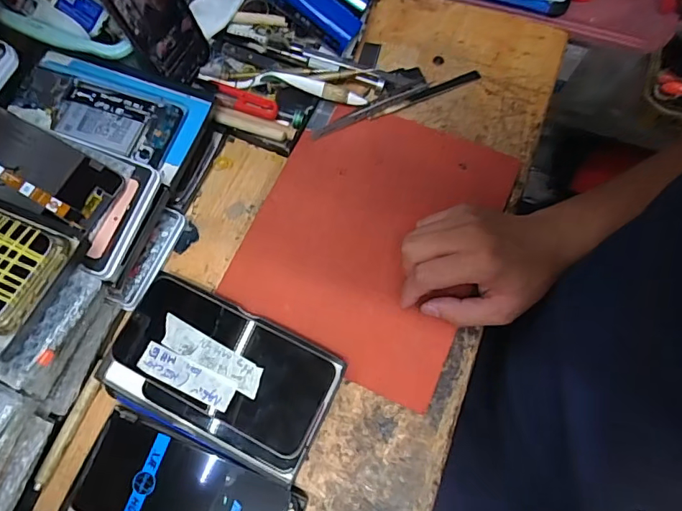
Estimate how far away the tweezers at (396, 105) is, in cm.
49.0
